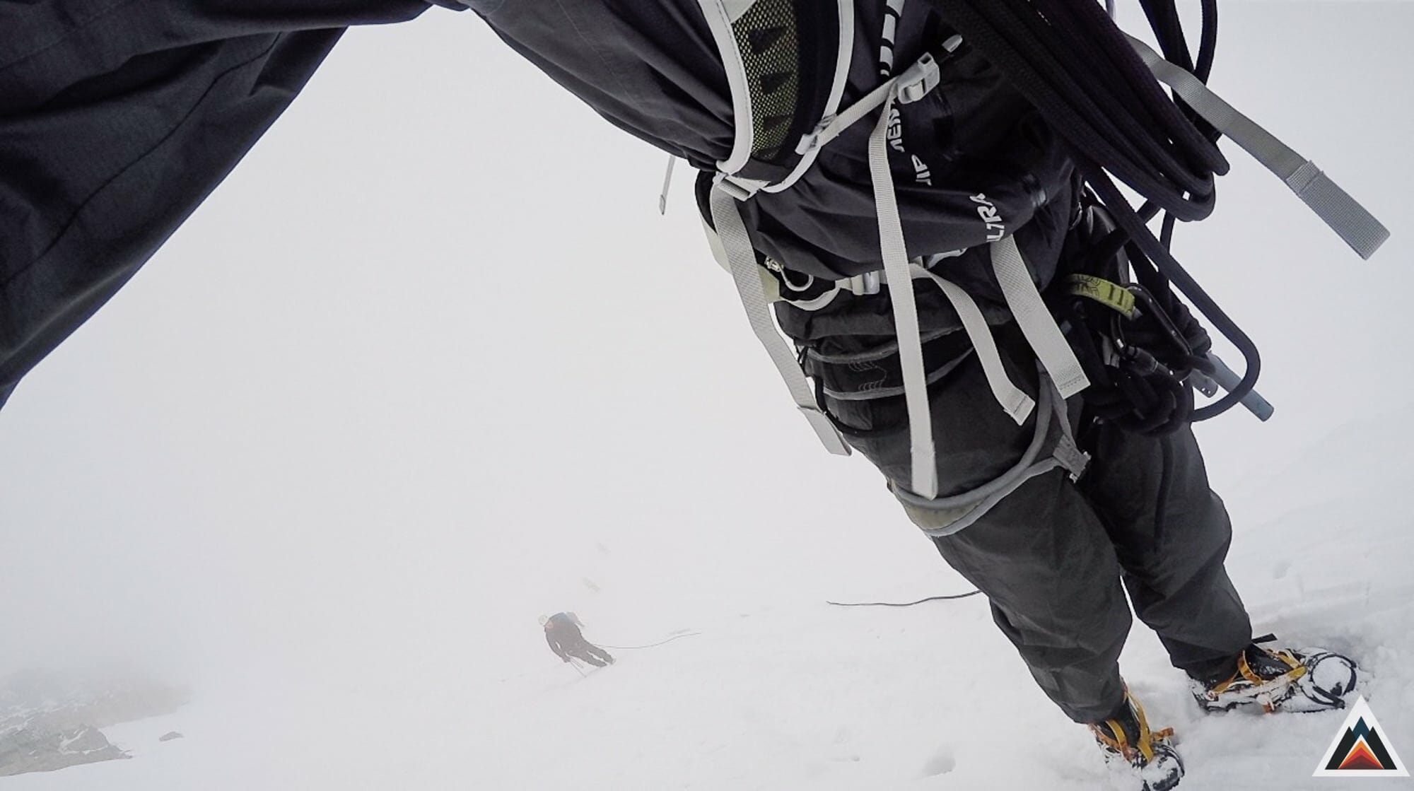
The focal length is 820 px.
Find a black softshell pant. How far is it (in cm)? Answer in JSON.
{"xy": [1077, 538], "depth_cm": 120.7}
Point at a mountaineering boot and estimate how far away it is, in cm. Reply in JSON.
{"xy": [1280, 681], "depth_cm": 142.0}
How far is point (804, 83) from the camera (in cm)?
84.5
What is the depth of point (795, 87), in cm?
84.9
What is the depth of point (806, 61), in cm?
83.6
